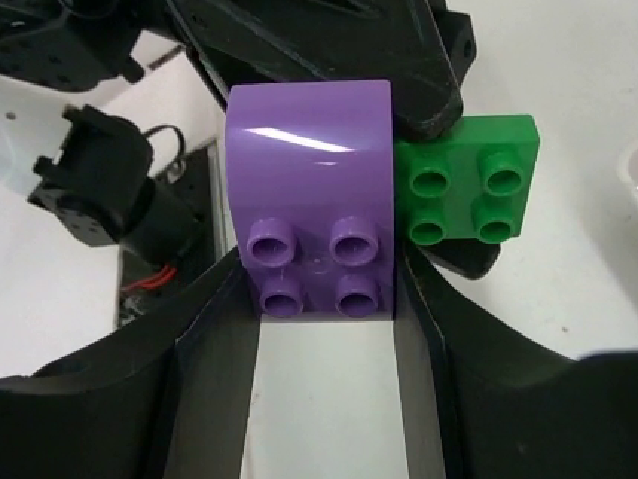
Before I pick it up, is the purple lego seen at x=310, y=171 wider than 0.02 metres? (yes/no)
yes
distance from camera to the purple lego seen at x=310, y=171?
4.5 inches
